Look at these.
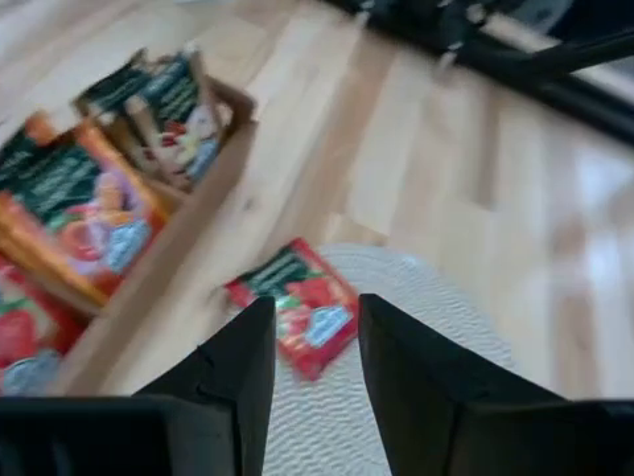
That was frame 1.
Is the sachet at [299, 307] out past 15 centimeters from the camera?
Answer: Yes
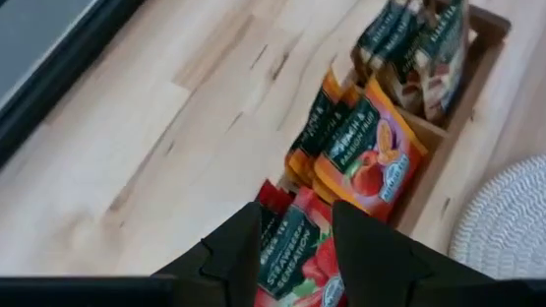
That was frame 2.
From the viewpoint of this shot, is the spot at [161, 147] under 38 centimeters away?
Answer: Yes
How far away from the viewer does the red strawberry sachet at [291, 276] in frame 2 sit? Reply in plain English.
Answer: Estimated at 15.8 centimeters.
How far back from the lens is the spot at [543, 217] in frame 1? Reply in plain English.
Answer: Somewhere near 40.0 centimeters.
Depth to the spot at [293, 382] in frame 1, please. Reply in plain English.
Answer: 23.4 centimeters.
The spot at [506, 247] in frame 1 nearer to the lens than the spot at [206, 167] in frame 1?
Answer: No
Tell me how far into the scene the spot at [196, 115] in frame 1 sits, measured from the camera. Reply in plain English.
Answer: Estimated at 23.8 centimeters.
